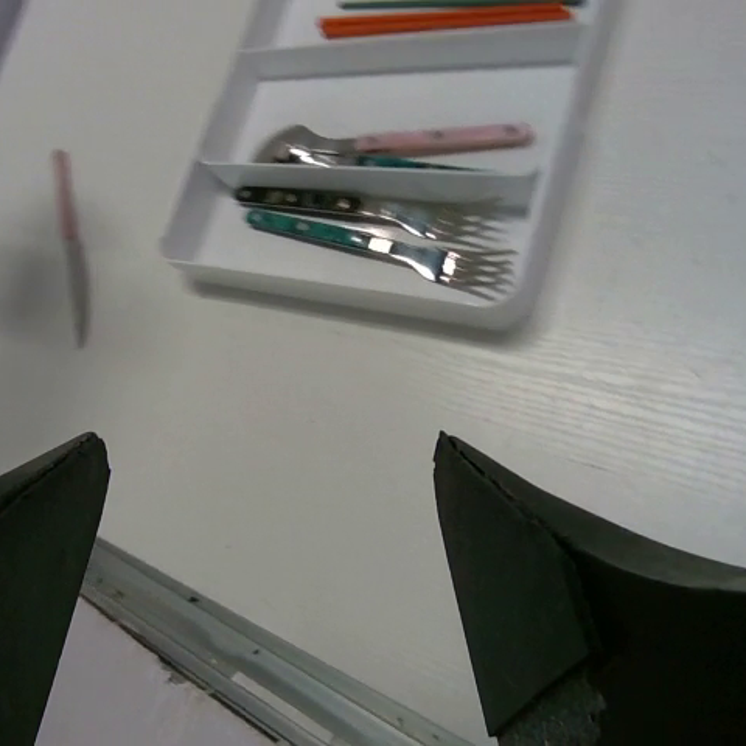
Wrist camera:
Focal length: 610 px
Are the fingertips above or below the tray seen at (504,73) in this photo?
below
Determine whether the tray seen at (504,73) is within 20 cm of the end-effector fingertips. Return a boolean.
false
